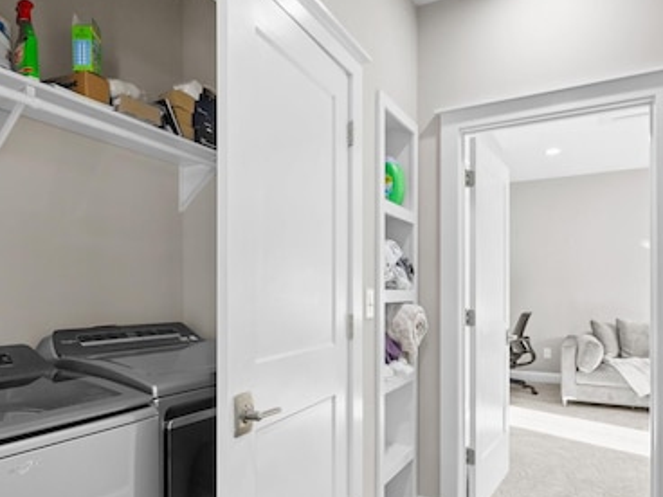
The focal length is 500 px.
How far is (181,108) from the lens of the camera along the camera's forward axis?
1.98 meters

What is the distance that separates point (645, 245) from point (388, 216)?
5202mm

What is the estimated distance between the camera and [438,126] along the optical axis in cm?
266

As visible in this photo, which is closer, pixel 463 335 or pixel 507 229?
pixel 463 335

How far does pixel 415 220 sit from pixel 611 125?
302 centimetres

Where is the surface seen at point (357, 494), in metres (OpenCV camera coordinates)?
(0.10, 0.94, 1.83)

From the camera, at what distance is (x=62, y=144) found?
1.78 meters

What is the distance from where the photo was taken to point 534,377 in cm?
653

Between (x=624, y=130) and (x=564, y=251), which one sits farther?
(x=564, y=251)

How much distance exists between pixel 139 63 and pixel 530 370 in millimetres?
6276

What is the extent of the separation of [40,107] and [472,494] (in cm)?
253

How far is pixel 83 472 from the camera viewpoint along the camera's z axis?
1.03 m

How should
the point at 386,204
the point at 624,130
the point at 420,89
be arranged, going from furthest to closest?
1. the point at 624,130
2. the point at 420,89
3. the point at 386,204

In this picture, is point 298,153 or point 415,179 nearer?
point 298,153

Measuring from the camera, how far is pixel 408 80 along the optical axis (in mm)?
2599

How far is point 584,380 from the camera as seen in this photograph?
5.22 meters

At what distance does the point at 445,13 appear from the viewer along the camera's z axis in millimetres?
2717

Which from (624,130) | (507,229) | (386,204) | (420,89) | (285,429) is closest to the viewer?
(285,429)

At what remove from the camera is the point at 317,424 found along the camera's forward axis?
161 centimetres

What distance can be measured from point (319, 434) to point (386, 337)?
88cm

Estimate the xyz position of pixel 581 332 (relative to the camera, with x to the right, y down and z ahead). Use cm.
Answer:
(319, 110, 647)

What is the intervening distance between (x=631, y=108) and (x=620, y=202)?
4739 mm

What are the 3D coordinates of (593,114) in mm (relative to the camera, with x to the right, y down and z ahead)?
(1188, -596, 2405)
